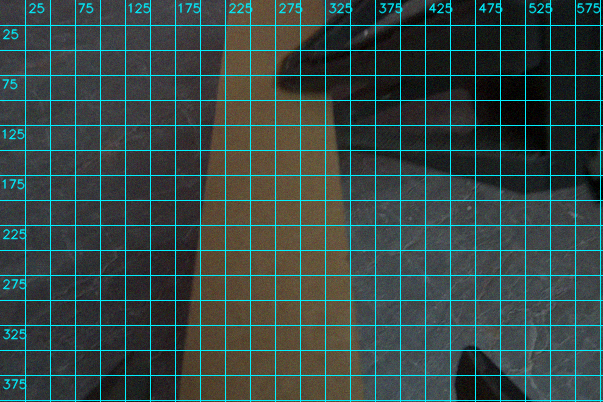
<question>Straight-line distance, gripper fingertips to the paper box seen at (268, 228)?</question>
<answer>36 mm</answer>
